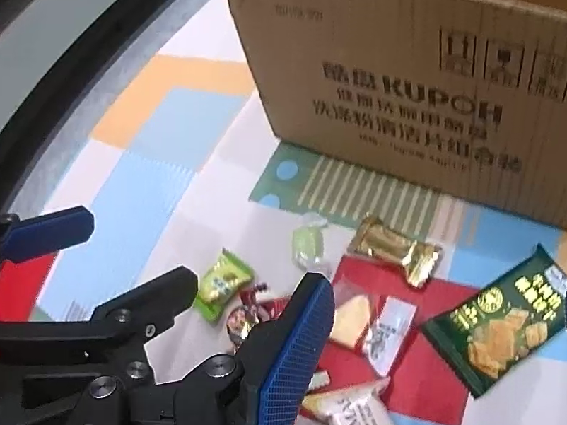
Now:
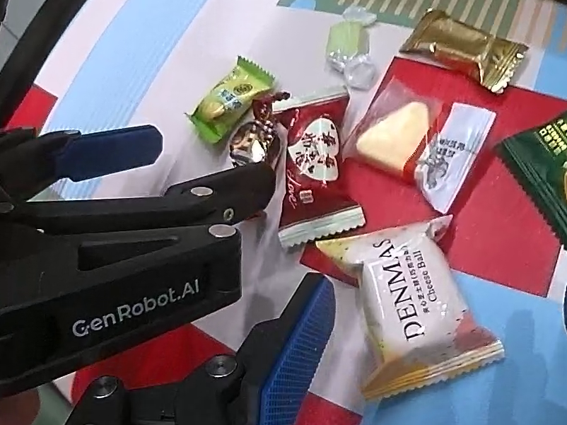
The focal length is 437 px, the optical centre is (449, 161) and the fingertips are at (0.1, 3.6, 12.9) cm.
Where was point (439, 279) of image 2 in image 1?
[383, 422]
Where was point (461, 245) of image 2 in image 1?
[397, 397]
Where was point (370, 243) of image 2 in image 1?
[335, 400]
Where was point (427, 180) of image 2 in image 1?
[371, 354]
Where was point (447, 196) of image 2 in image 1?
[386, 365]
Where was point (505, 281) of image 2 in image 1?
[430, 418]
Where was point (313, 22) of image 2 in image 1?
[279, 222]
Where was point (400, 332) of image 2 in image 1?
out of view
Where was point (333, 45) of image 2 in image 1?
[296, 247]
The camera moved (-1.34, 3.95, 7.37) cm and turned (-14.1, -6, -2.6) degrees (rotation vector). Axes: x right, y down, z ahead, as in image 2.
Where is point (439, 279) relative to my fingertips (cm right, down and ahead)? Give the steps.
Same point in image 1: (383, 422)
Lens distortion: too large to triangulate
Depth ≈ 13.5 cm
Right of the camera = (x − centre x) × depth / focal length = (439 − 449) × 13.5 / 437 = -0.3 cm
Down from the camera = (y − centre y) × depth / focal length = (279 − 161) × 13.5 / 437 = 3.6 cm
Offset = (right, down, depth) − fingertips = (-0.3, 3.6, 13.5) − (0.1, 3.6, 12.9) = (-0.4, 0.0, 0.6) cm
Between the fingers? maybe
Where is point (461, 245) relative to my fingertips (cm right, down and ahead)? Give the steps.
Same point in image 1: (397, 397)
Lens distortion: too large to triangulate
Depth ≈ 16.6 cm
Right of the camera = (x − centre x) × depth / focal length = (461 − 449) × 16.6 / 437 = 0.5 cm
Down from the camera = (y − centre y) × depth / focal length = (245 − 161) × 16.6 / 437 = 3.2 cm
Offset = (right, down, depth) − fingertips = (0.5, 3.2, 16.6) − (0.1, 3.6, 12.9) = (0.4, -0.4, 3.7) cm
Between the fingers? no
